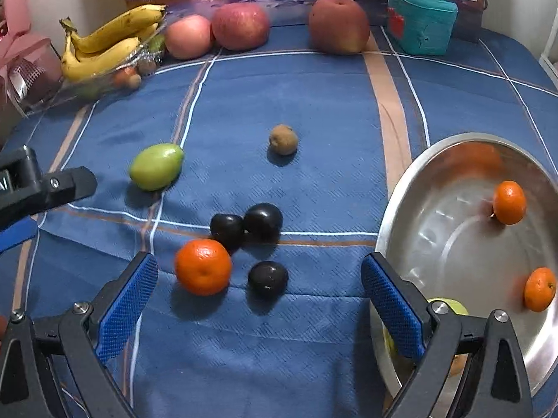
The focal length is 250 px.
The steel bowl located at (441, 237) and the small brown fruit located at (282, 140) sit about 150 millimeters from each other.
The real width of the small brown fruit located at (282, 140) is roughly 23 millimeters.
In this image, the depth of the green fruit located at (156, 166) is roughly 206 millimeters.
